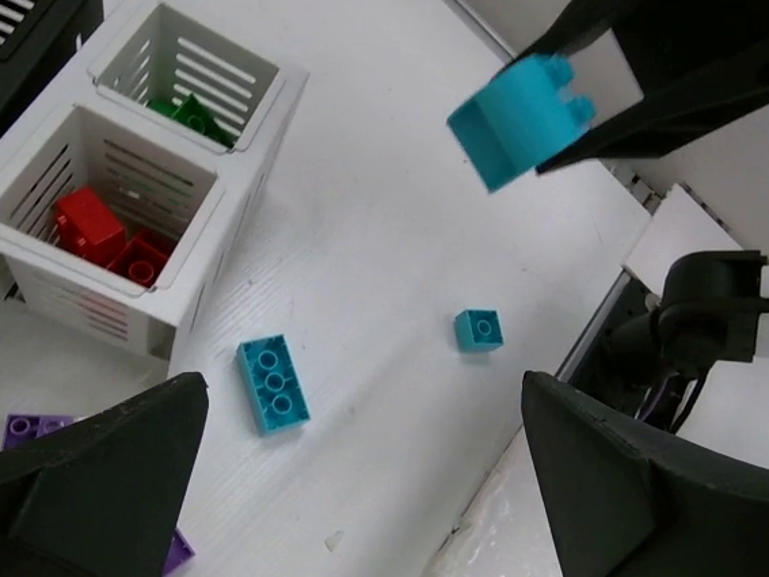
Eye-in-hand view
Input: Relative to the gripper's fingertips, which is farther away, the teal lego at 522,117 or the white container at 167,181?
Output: The white container
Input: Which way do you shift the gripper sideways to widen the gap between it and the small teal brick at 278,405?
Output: Right
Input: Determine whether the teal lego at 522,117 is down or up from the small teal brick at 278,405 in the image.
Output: Up
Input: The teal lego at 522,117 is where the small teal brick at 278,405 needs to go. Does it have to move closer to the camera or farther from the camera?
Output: Closer
